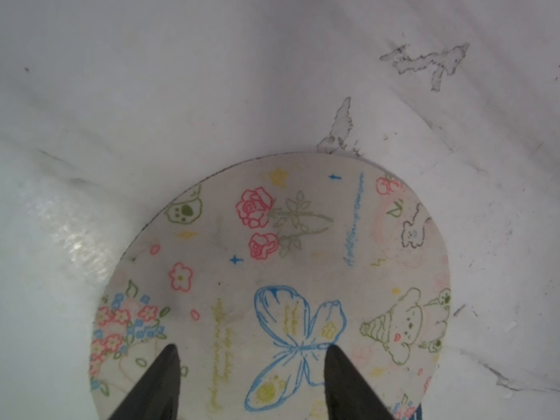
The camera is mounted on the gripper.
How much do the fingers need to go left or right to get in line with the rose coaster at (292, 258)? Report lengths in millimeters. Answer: Seen from the wrist camera, the rose coaster at (292, 258) is offset from the fingertips by 16mm to the right.
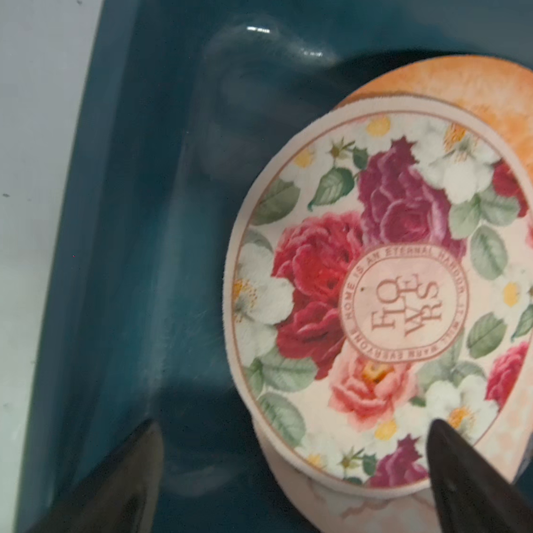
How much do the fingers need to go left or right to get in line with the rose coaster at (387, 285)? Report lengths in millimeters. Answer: Seen from the wrist camera, the rose coaster at (387, 285) is offset from the fingertips by 41mm to the right.
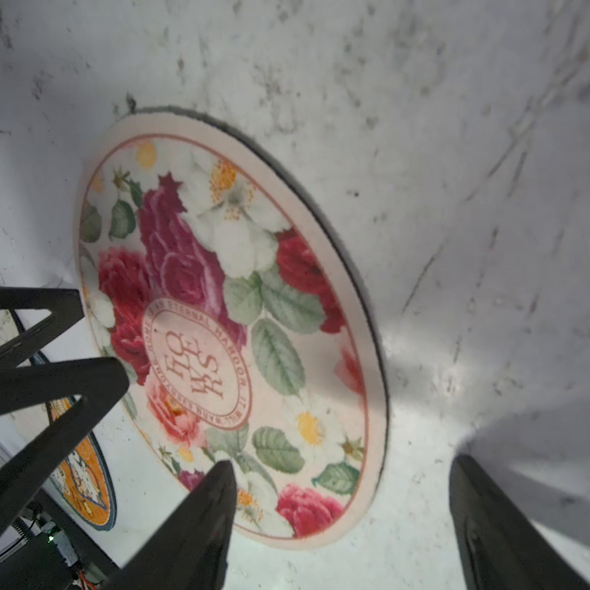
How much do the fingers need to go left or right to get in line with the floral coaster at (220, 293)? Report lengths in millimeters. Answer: Seen from the wrist camera, the floral coaster at (220, 293) is offset from the fingertips by 46mm to the left.
